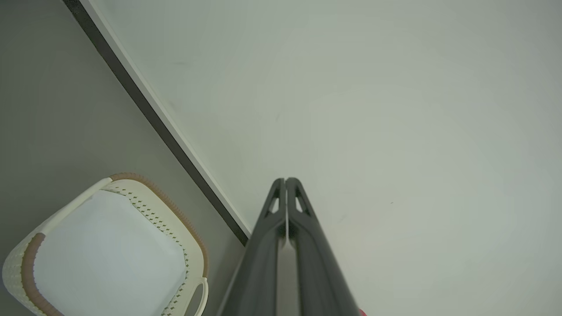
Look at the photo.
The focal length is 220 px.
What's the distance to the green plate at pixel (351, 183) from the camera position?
I can't find the green plate in this picture.

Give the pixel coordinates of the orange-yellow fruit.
I can't see the orange-yellow fruit here.

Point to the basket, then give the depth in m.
(193, 245), 0.50 m

